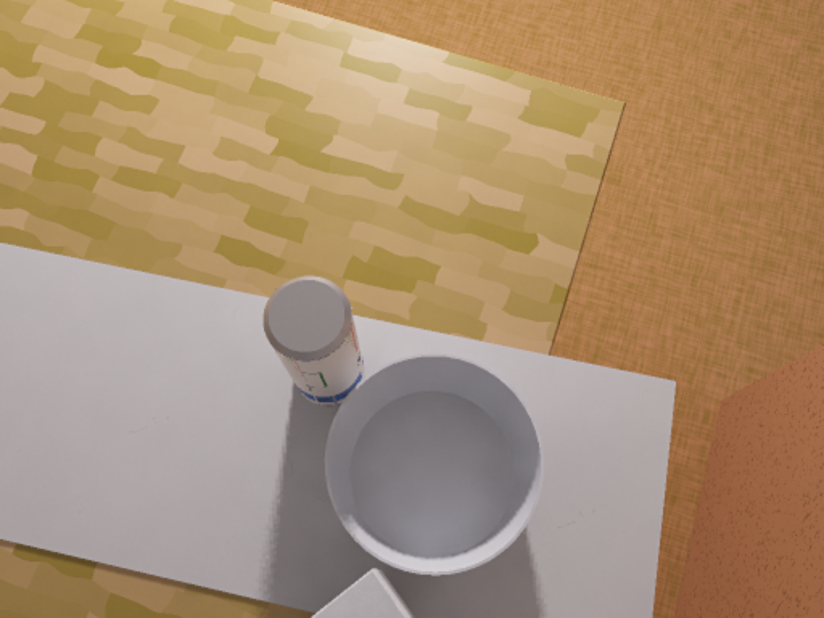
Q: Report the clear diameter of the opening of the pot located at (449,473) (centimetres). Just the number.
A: 14
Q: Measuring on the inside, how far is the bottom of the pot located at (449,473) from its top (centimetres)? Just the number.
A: 6
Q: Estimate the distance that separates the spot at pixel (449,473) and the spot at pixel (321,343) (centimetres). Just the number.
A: 16
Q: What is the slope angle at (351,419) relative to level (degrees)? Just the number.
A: 81
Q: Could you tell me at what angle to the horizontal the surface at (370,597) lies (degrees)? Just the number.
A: 0
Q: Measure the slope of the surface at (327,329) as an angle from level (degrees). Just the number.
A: 0
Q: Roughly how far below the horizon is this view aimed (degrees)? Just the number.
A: 71
